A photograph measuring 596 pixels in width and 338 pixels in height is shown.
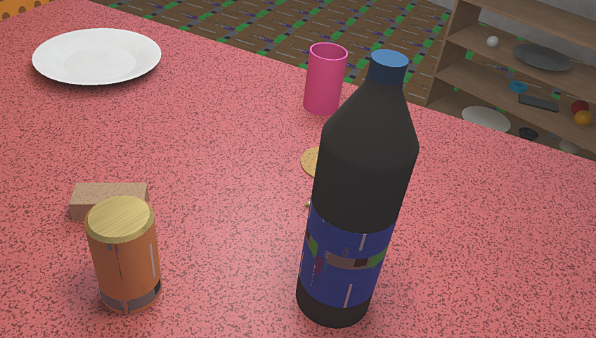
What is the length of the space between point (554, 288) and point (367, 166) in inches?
15.15

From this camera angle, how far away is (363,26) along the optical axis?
9.339 feet

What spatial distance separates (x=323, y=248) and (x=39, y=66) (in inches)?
26.66

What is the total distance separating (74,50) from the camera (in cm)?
96.6

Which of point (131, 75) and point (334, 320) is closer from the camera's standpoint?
point (334, 320)

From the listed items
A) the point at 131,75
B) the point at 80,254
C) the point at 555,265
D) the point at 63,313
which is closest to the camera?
the point at 63,313

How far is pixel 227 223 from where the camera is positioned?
0.661 meters

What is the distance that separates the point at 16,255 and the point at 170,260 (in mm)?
179

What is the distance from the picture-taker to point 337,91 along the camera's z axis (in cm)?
86.9

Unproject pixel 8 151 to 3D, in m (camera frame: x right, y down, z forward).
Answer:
(-0.426, -0.025, 0.727)

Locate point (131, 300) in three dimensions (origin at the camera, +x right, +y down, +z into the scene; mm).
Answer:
(-177, 139, 523)

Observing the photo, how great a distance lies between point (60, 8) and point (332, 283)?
0.964 m

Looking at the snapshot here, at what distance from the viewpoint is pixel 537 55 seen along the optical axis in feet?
6.316

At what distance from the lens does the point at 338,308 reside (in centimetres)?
53.1

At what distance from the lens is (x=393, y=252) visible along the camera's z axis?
0.652m

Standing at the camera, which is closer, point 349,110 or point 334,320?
point 349,110

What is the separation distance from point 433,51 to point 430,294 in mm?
2292

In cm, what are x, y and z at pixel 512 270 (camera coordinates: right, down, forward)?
(28.1, 13.3, 65.0)

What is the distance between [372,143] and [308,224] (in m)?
0.132

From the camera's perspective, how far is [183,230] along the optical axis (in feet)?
2.111

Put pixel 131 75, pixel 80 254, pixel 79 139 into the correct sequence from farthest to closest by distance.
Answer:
1. pixel 131 75
2. pixel 79 139
3. pixel 80 254

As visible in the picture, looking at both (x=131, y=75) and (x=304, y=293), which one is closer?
(x=304, y=293)

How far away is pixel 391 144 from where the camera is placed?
15.95 inches
